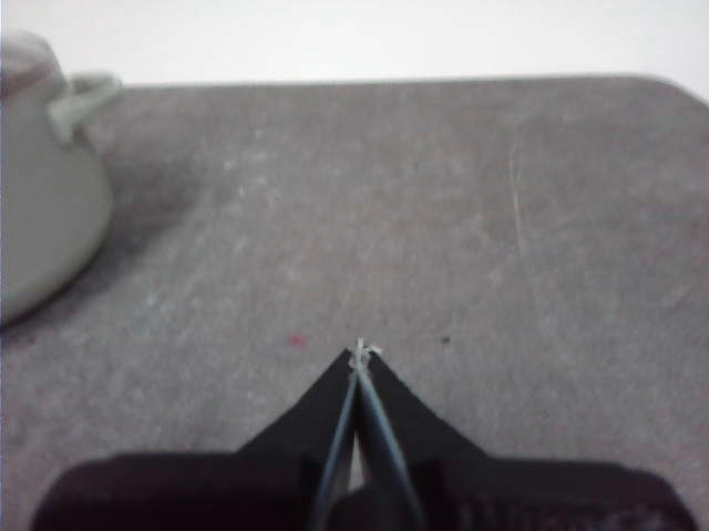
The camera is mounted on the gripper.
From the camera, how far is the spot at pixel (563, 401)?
25.9 cm
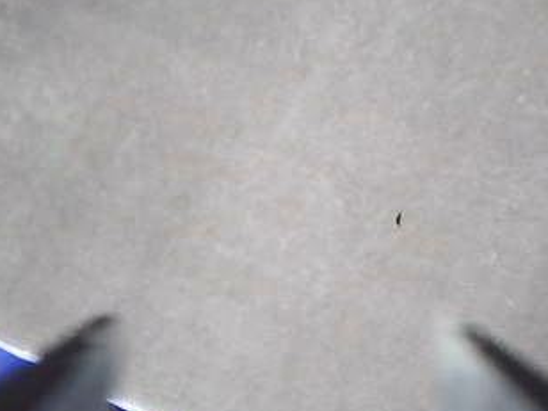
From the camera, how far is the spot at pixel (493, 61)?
40.3 cm
